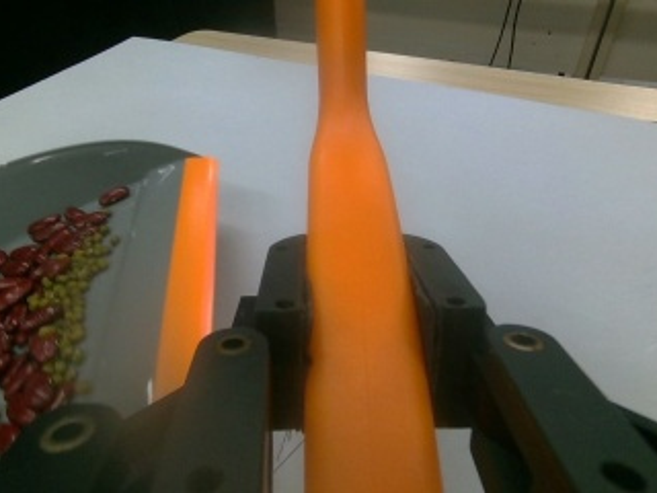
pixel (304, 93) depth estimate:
38.3 cm.
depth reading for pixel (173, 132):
35.2 cm.
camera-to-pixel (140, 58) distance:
48.0 cm.
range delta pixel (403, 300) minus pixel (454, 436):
-7.3 cm.
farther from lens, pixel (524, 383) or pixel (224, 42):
Pixel (224, 42).
